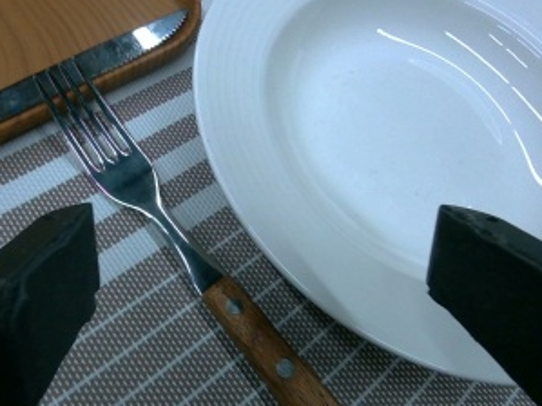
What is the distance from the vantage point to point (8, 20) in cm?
16.6

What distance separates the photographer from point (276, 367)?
5.30 inches

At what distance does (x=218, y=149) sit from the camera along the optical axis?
0.133 meters

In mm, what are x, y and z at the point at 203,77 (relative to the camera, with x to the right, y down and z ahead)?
(-25, -46, 143)

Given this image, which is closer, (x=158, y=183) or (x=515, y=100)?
(x=158, y=183)

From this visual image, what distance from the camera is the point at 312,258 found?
0.131 meters

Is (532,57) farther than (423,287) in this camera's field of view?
Yes

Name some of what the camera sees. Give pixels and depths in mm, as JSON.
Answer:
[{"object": "knife", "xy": [17, 93], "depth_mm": 149}, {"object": "fork", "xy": [144, 193], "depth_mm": 153}]

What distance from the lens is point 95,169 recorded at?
0.153 metres

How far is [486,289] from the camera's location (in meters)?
0.083

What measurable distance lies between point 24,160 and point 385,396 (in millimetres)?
166

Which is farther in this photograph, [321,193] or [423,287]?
[321,193]

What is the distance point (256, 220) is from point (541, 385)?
7.9cm

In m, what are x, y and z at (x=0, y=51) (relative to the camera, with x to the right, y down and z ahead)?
(-0.119, -0.067, 0.160)

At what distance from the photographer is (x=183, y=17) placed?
7.29 inches

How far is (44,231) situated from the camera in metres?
0.074

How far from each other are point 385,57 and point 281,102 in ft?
0.232

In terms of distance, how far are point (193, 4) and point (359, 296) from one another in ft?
0.500
